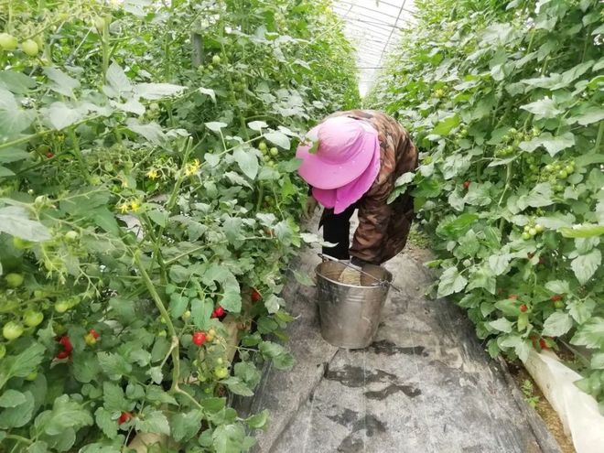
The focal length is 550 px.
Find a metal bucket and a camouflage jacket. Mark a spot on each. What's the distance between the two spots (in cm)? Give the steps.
Metal bucket: pixel (350, 305), depth ≈ 204.6 cm
Camouflage jacket: pixel (374, 205), depth ≈ 218.9 cm
Difference across the image ≈ 39.5 cm
Depth difference = 218.9 - 204.6 = 14.3 cm
Straight-line distance = √(difference across the image² + depth difference²) = √(39.5² + 14.3²) = 42.0 cm
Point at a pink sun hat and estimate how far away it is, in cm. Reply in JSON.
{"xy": [340, 154], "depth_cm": 203.1}
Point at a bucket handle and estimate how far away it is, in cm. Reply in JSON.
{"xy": [360, 271], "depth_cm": 215.2}
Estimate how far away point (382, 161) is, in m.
2.150
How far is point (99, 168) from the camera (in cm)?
129.6
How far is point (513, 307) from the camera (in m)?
1.814
